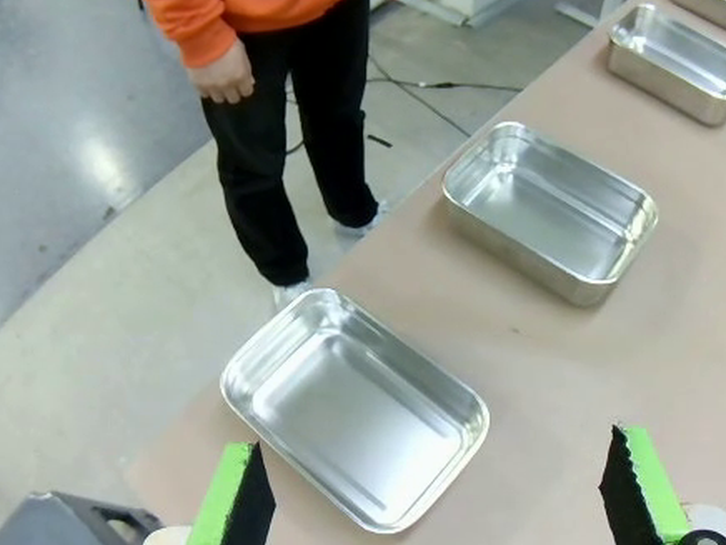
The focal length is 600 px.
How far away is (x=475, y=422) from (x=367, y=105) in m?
1.71

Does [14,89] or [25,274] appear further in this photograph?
[14,89]

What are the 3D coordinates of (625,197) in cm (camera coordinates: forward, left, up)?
(53.8, -25.0, 7.3)

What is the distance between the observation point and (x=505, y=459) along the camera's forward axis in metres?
0.46

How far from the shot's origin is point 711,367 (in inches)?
18.94

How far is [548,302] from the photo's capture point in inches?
20.81

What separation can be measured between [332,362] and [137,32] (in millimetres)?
2414

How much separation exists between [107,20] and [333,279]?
2.56 m

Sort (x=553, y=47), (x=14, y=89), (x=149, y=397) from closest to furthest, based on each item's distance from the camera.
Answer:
(x=149, y=397)
(x=553, y=47)
(x=14, y=89)

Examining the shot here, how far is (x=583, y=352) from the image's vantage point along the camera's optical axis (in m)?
0.50

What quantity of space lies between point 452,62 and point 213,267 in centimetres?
113.6

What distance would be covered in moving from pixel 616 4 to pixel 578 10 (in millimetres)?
914

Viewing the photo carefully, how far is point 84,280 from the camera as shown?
1.71 meters

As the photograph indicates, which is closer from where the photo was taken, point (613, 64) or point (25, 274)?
point (613, 64)

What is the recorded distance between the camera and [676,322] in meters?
0.51

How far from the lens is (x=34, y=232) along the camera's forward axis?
183.0cm

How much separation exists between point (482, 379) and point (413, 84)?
1.73m

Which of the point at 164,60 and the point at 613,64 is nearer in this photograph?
the point at 613,64

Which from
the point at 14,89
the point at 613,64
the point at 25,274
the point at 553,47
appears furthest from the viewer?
the point at 14,89

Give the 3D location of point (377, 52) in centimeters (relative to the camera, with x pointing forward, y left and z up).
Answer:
(216.3, -4.7, 82.3)

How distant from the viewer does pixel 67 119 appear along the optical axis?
2.13m

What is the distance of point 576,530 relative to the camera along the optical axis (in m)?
0.42

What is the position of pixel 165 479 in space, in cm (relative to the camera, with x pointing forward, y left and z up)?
(45.9, 16.4, -16.8)
